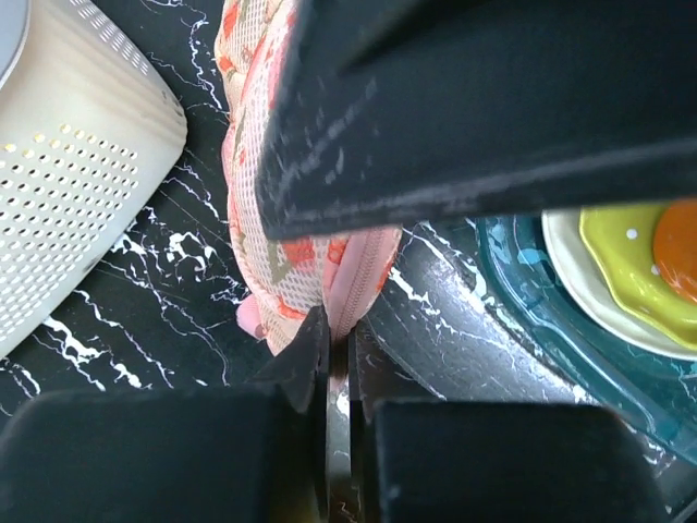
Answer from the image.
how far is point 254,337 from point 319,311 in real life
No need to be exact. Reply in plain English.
About 0.21 m.
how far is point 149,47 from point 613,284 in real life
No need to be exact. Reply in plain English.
About 0.41 m.
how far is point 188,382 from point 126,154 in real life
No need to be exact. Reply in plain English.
About 0.19 m.
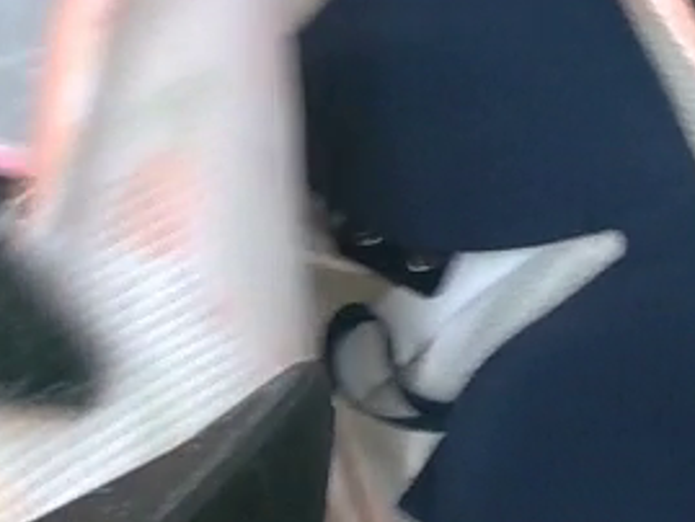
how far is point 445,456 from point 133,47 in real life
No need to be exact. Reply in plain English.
About 0.14 m.
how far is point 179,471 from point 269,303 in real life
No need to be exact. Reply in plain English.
About 0.13 m.
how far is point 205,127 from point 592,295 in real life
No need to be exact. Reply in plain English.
About 0.13 m.
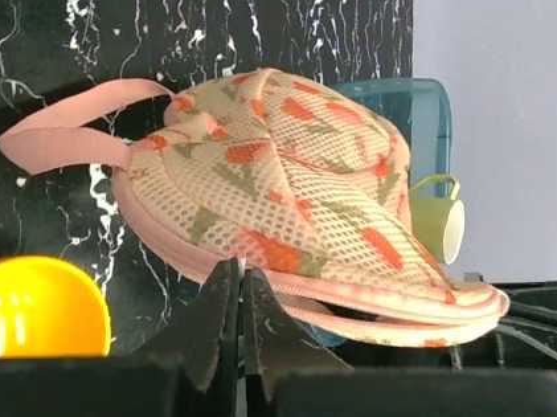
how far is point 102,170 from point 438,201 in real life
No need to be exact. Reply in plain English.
About 0.44 m.
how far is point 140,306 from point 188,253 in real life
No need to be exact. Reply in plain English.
About 0.23 m.
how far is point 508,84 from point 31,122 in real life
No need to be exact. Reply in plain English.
About 0.68 m.
